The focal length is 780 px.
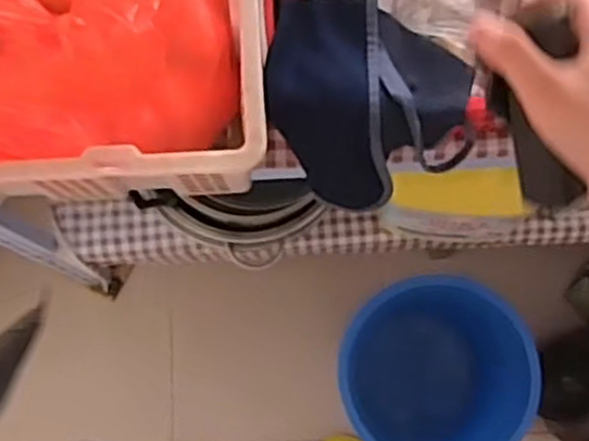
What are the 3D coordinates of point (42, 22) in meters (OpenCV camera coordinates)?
(-0.187, -0.147, 0.591)

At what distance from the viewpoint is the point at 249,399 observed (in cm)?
147.7

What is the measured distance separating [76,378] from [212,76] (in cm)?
95.8

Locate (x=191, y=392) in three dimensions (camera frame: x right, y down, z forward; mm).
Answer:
(-192, 322, 1455)

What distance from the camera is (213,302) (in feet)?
4.856

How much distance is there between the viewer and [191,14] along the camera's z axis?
0.566 meters

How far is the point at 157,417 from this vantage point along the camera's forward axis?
56.52 inches

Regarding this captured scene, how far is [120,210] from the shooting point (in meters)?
1.180

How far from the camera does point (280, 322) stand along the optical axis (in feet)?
4.928

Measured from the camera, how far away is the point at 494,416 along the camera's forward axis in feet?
3.975

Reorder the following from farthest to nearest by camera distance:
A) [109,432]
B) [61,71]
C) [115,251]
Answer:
1. [109,432]
2. [115,251]
3. [61,71]

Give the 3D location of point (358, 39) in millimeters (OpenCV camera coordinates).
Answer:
(51, -145, 635)

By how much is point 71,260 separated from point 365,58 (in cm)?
75.5

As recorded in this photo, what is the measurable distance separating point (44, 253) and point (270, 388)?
53.0 centimetres

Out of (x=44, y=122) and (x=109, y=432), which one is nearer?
(x=44, y=122)

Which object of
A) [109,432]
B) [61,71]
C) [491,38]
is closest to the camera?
[491,38]

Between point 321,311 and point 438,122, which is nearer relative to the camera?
point 438,122

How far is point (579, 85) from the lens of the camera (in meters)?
0.393

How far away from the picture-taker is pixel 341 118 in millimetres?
615

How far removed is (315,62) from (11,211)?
0.627 meters

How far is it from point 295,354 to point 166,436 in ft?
0.930

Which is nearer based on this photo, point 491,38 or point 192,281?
point 491,38

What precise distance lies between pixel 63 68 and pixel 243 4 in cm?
14.5
